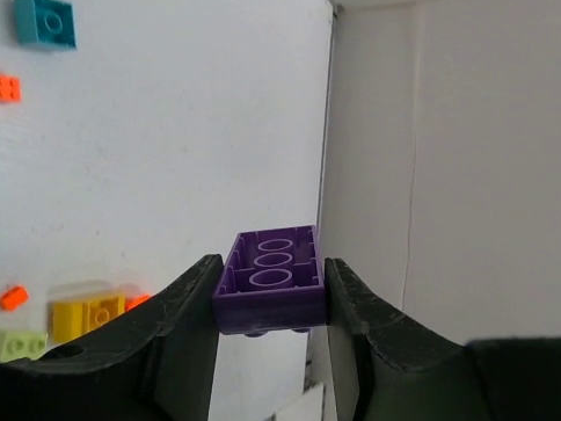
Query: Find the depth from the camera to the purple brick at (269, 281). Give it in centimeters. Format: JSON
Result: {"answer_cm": 13.6}
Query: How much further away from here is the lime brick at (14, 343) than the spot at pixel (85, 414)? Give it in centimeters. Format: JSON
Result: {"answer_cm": 24.4}
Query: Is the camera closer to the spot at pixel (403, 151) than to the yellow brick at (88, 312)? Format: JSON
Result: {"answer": false}
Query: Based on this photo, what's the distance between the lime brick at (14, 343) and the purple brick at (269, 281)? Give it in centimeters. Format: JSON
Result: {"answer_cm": 24.5}
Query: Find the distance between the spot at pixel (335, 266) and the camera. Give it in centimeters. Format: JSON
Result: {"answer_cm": 12.9}
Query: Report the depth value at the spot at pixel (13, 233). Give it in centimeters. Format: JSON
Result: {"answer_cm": 31.7}
